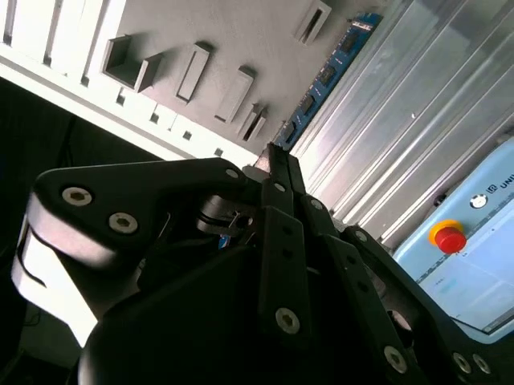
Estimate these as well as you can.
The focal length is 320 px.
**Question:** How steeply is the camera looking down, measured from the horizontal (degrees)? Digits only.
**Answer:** 59

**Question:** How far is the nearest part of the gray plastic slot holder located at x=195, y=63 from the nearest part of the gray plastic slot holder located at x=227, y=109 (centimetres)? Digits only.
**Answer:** 2.8

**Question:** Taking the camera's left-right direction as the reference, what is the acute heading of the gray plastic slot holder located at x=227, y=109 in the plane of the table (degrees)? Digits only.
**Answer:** 60

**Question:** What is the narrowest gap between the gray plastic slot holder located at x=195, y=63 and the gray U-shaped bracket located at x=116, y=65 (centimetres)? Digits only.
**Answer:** 2.0

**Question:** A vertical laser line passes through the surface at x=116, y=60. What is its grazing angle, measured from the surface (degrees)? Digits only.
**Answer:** 2

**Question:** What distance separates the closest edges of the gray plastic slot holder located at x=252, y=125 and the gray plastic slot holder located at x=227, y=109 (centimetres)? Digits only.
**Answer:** 1.0

